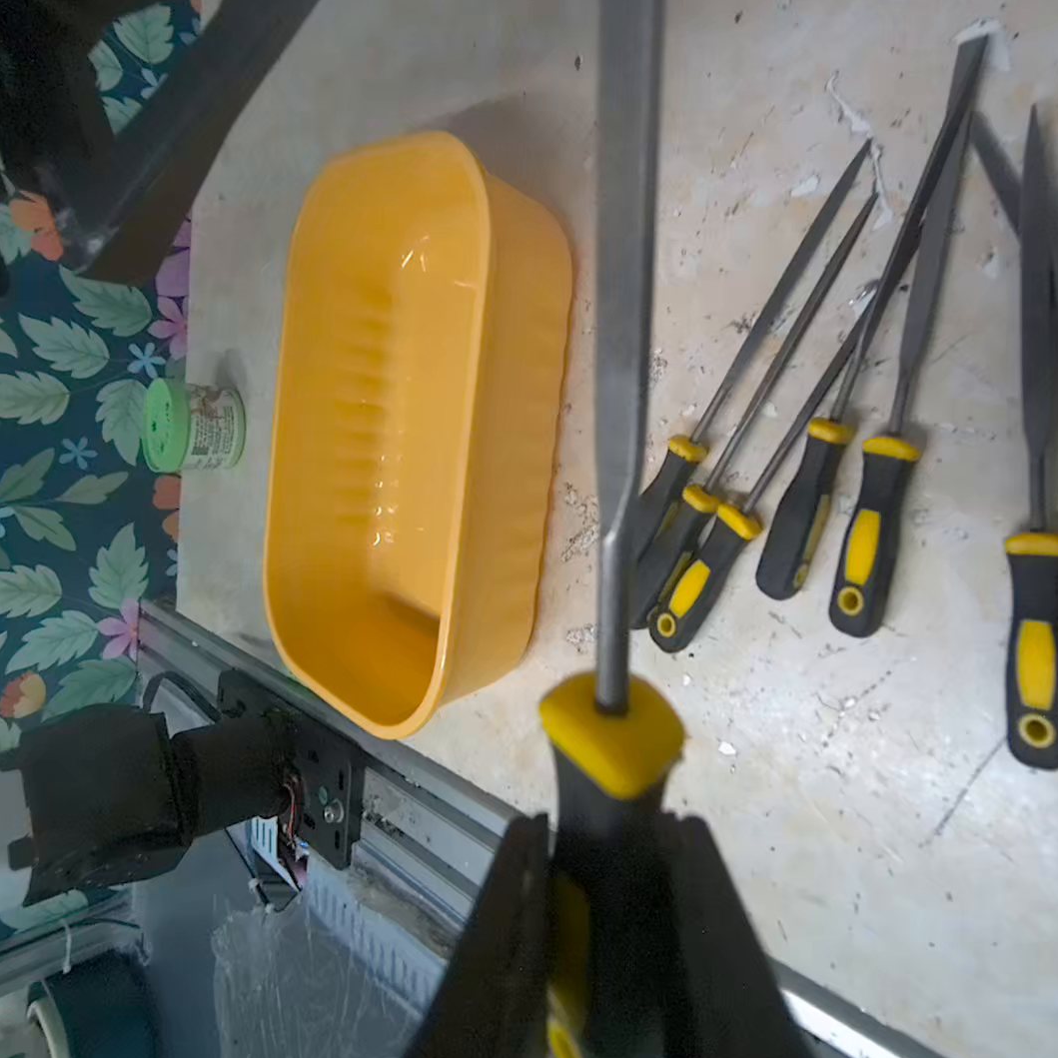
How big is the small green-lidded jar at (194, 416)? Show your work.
Actual span ≈ 5.9 cm
Edges: (190, 468), (198, 385)
Span in the image = √((198 - 190)² + (468 - 385)²) = 83 px
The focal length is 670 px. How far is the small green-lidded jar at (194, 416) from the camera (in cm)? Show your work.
Depth = focal length · actual span / span in the image = 670 · 5.9 / 83 = 47.6 cm
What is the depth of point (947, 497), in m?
0.21
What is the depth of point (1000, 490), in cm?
20.3
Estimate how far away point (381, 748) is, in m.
0.40
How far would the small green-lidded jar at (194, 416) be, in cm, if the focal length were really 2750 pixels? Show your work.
Depth = focal length · actual span / span in the image = 2750 · 5.9 / 83 = 195.5 cm
